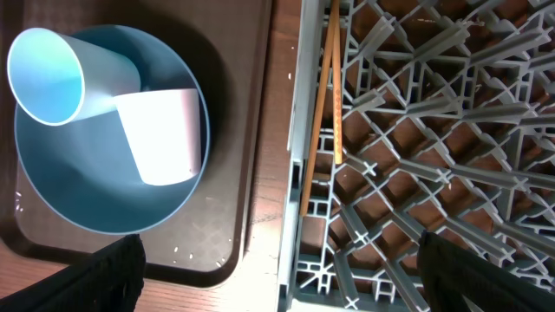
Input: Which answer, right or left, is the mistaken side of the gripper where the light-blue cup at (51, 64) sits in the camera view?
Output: right
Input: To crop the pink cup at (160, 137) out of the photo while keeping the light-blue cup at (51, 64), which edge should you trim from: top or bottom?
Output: bottom
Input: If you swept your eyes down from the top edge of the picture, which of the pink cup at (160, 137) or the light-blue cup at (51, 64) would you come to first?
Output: the light-blue cup
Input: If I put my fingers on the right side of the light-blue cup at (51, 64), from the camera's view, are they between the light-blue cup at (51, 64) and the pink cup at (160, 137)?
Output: yes
